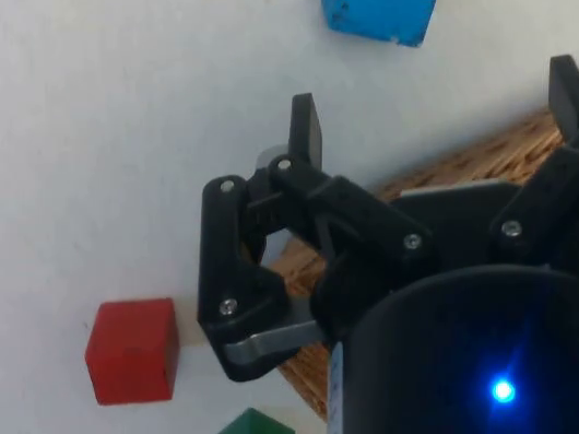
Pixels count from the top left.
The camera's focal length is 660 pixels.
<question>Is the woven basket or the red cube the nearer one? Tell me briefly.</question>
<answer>The closer one is the woven basket.</answer>
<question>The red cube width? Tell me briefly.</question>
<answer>Just about 63 mm.</answer>
